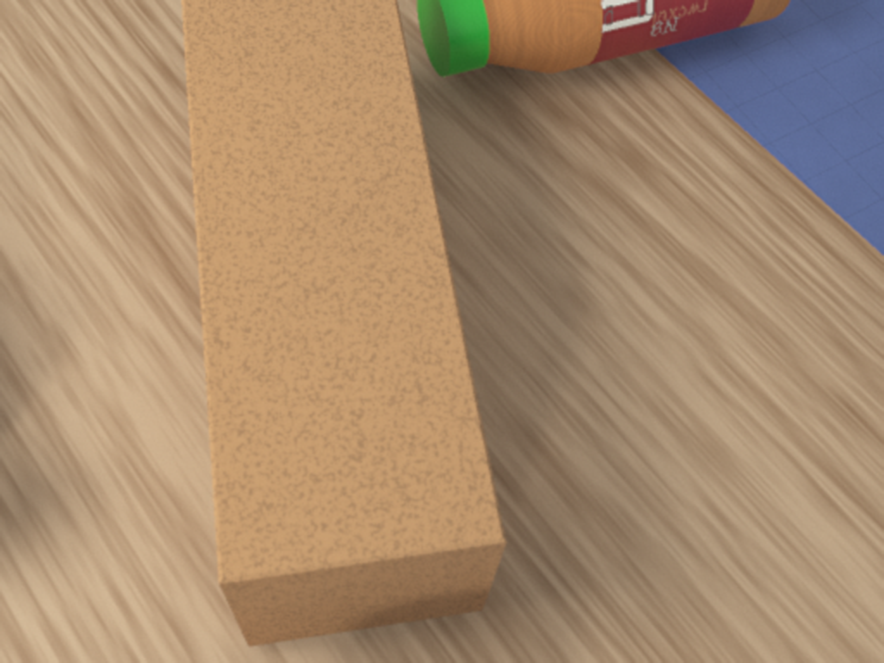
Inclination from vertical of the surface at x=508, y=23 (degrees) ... 31 deg
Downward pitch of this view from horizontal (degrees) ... 61 deg
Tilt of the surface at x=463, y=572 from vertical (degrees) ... 0 deg
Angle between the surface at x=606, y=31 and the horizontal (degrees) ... 79 deg
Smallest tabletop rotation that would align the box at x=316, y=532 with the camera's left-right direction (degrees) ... 81 deg
